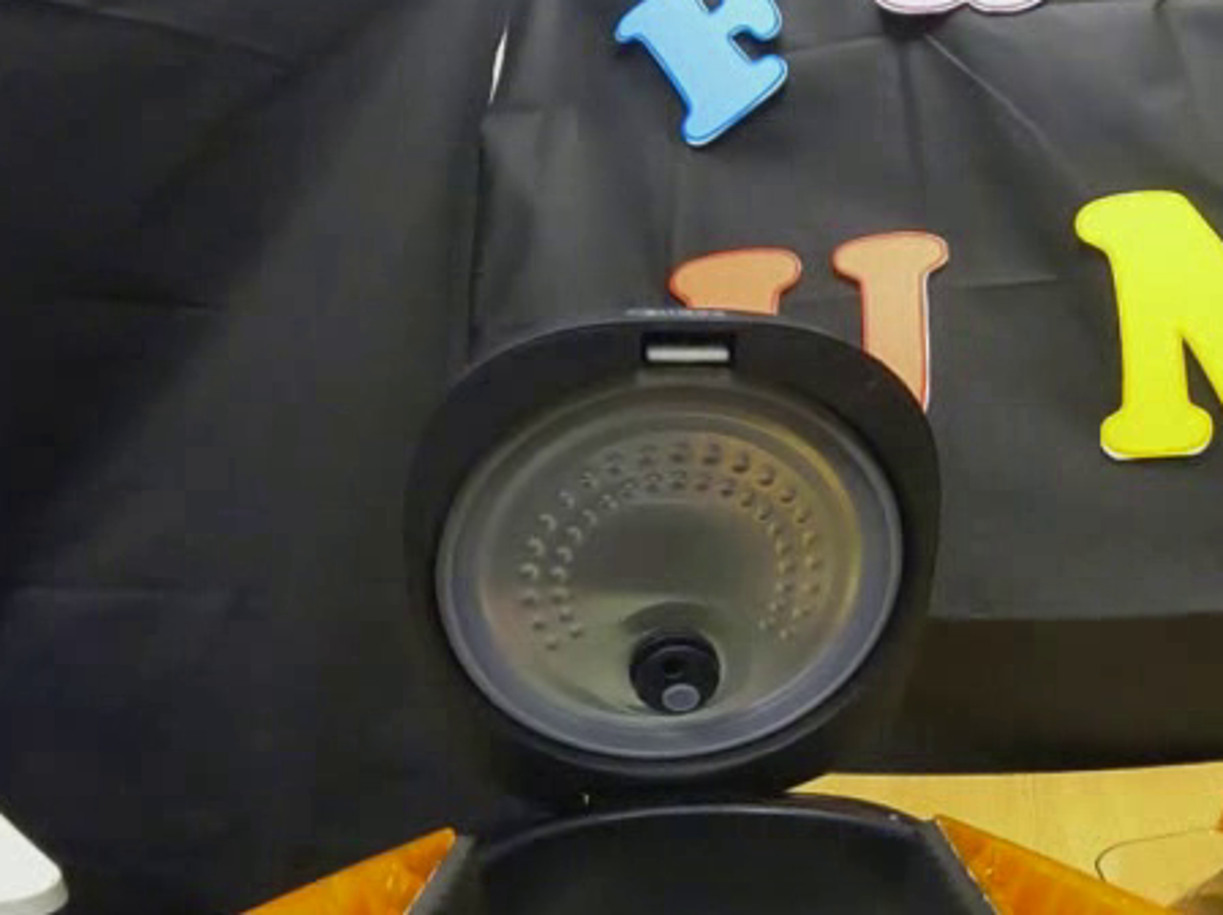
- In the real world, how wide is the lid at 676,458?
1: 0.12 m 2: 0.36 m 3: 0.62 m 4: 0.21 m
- 4
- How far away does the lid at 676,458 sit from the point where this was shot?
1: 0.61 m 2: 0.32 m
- 2
